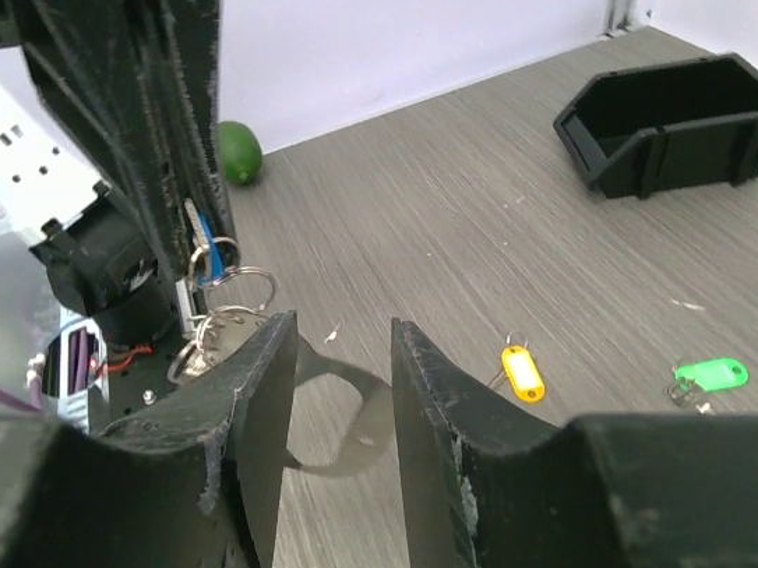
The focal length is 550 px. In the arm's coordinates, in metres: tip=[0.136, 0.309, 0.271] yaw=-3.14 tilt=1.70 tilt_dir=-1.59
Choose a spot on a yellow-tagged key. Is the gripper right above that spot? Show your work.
Yellow-tagged key: pixel (521, 370)
Going straight down, the gripper lands: below the picture
Error right in the picture ≈ 0.094 m
Error up in the picture ≈ 0.154 m
Picture right, in the arm's axes = (cos(yaw), sin(yaw)) = (cos(-3.14), sin(-3.14)) = (-1.000, -0.002)
Picture up, in the arm's axes = (-sin(yaw), cos(yaw)) = (0.002, -1.000)
Move = error right * picture right + error up * picture up = 0.094 * (-1.000, -0.002) + 0.154 * (0.002, -1.000) = (-0.094, -0.154) m
Goal = tip + move = (0.136, 0.309) + (-0.094, -0.154) = (0.042, 0.155) m
Length of the move = sqrt((-0.094)^2 + (-0.154)^2) = 0.180 m
Lined up (within 0.02 m)? 0.180 >= 0.02, so no
